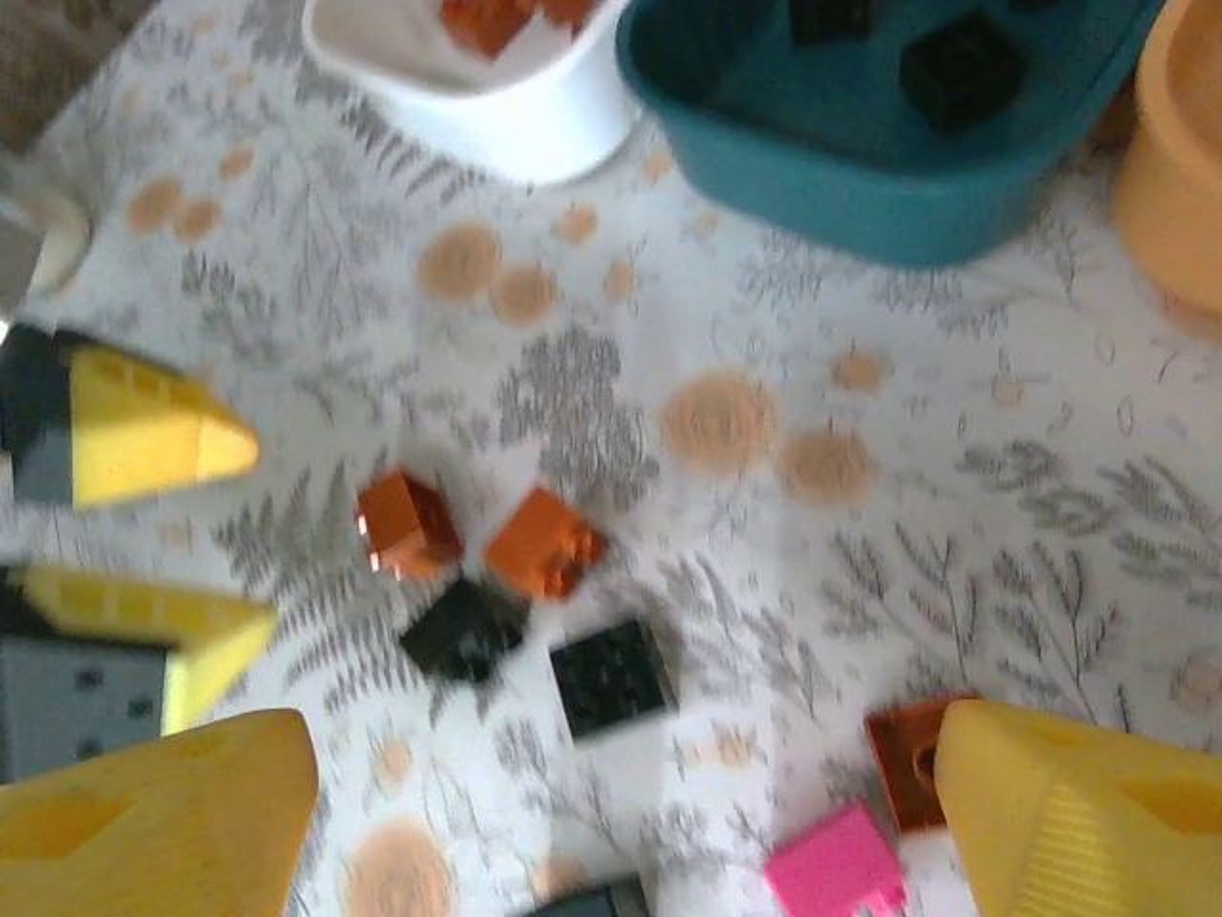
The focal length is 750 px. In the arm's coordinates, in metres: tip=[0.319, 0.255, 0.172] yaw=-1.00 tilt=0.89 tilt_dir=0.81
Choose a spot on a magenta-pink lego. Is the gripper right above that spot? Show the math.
Magenta-pink lego: at (837, 870)
Going straight down, the gripper lands at: (765, 766)
Error right in the picture: about 0.019 m
Error up in the picture: about -0.025 m
Picture right, in the arm's axes = (cos(yaw), sin(yaw)) = (cos(-1.00), sin(-1.00)) = (0.540, -0.841)
Picture up, in the arm's axes = (-sin(yaw), cos(yaw)) = (0.841, 0.540)
Move = error right * picture right + error up * picture up = 0.019 * (0.540, -0.841) + (-0.025) * (0.841, 0.540) = (-0.011, -0.029) m
Goal = tip + move = (0.319, 0.255) + (-0.011, -0.029) = (0.308, 0.226) m
Distance to move = sqrt((-0.011)^2 + (-0.029)^2) = 0.031 m
Lined up (within 0.02 m)? 0.031 >= 0.02, so no
